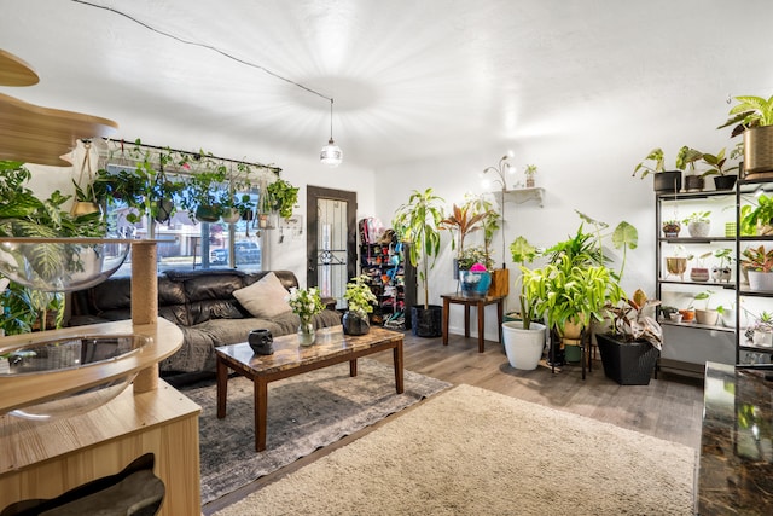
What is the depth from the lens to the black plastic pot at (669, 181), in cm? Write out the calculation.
Opposite edges: (653, 181), (682, 182)
True span parallel to the image plane ≈ 24.3 cm
Span in pixels = √((682 - 653)² + (182 - 181)²) = 29 px
Focal length ≈ 390 px
Distance = focal length · true span / span in pixels = 390 · 24.3 / 29 = 326.8 cm
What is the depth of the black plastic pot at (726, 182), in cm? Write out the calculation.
Opposite edges: (713, 181), (736, 179)
True span parallel to the image plane ≈ 18.7 cm
Span in pixels = √((736 - 713)² + (181 - 179)²) = 23 px
Distance = focal length · true span / span in pixels = 390 · 18.7 / 23 = 317.1 cm
